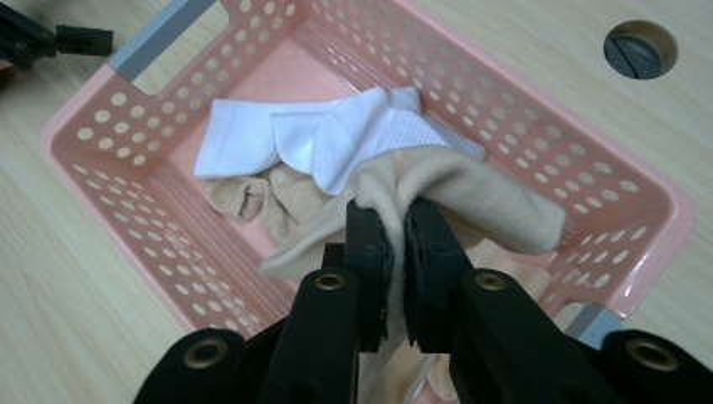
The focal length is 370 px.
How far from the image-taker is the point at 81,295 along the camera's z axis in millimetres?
280

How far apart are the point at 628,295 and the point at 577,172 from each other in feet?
0.24

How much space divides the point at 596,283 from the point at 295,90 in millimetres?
240

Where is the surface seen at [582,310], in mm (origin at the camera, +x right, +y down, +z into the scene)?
(107, 51, 171)

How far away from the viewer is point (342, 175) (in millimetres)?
239

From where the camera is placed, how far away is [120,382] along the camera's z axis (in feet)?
0.86

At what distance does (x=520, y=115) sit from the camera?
0.20 meters

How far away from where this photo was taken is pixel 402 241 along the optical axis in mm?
91

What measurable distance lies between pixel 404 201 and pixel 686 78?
0.29 m

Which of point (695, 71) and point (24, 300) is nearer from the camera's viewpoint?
point (695, 71)

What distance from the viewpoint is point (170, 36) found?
0.756 ft

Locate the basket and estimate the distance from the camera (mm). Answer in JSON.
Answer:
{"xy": [591, 179], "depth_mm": 198}

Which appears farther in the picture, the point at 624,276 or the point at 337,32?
the point at 337,32

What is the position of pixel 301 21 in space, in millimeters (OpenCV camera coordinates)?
(-44, -148, 298)

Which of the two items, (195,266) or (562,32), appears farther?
(562,32)

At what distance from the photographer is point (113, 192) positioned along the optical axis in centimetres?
23.1

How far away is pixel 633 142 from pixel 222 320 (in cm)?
29.6

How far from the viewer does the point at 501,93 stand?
0.654ft
